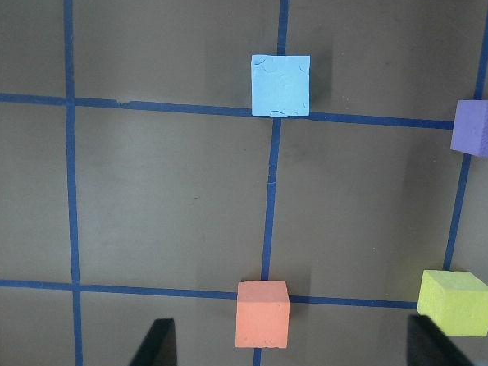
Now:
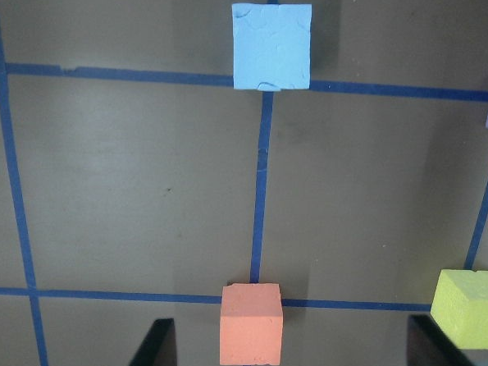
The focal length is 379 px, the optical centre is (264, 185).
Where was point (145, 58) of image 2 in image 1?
[183, 94]
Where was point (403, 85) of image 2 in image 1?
[382, 116]
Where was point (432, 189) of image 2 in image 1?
[411, 199]
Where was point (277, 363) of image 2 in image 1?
[285, 346]
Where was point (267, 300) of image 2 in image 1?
[276, 292]
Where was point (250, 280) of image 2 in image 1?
[261, 277]
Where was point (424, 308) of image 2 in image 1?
[411, 306]
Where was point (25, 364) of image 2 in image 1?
[62, 356]
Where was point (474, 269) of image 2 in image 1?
[452, 270]
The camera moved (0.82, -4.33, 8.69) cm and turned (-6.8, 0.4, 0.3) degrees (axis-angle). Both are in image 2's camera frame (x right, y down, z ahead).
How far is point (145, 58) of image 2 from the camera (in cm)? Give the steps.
In image 1: (183, 94)
Lens distortion: small
With the camera's turn undone = (183, 94) rotated by (6.8, -0.4, -0.3) degrees = (177, 45)
Shift in x = 177 - 145 = 32 px
Pixels from centre = 177 - 264 = -87 px
Depth = (focal length * move right - pixels from centre * move ahead) / shift = (379 * 0.82 - (-87) * 8.69) / 32 = (310.78 - (-756.03)) / 32 = 1066.81 / 32 = 33.3 cm
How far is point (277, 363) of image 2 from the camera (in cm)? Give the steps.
In image 1: (285, 346)
Lens distortion: small
With the camera's turn undone = (285, 346) rotated by (6.8, -0.4, -0.3) degrees = (282, 295)
Shift in y = 295 - 363 = -68 px
Pixels from centre = 295 - 185 = 110 px
Depth = (focal length * move down - pixels from centre * move ahead) / shift = (379 * (-4.33) - 110 * 8.69) / (-68) = (-1641.07 - 955.9) / (-68) = -2596.97 / (-68) = 38.2 cm
